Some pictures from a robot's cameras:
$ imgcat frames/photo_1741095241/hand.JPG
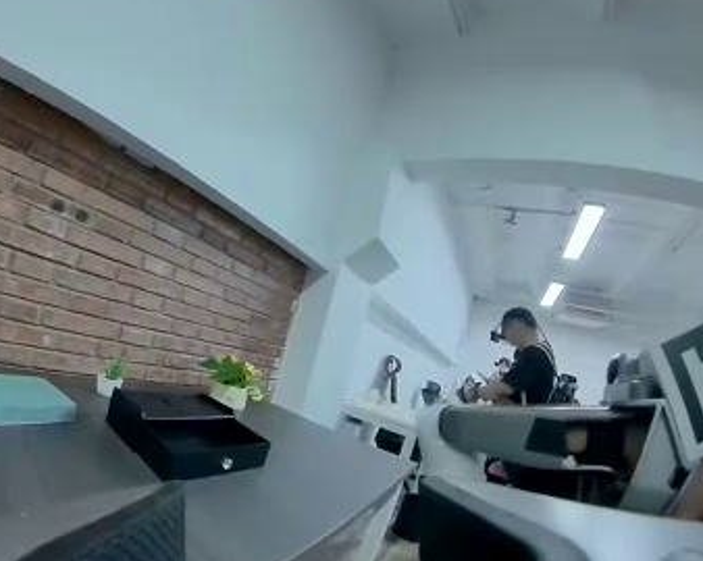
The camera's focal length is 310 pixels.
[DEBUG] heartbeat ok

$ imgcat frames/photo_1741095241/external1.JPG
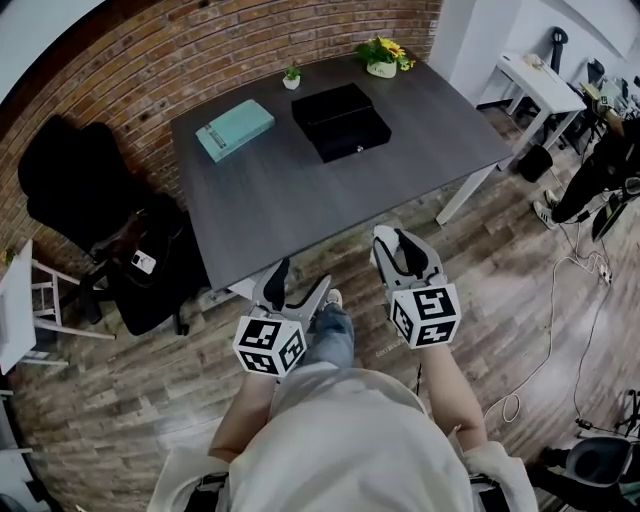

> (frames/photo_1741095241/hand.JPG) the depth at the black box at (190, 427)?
53.5 cm
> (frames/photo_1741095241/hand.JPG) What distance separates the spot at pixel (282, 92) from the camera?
117.6 cm
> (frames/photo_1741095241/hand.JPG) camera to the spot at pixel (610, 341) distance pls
496.0 cm
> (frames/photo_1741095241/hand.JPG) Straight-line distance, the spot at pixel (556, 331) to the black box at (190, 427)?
647.5 cm
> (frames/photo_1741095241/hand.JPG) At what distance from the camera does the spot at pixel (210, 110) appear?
89.9 cm
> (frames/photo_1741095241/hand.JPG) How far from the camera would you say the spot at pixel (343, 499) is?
50.7 cm
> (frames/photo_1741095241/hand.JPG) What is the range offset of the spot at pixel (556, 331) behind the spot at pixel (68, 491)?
517.2 cm
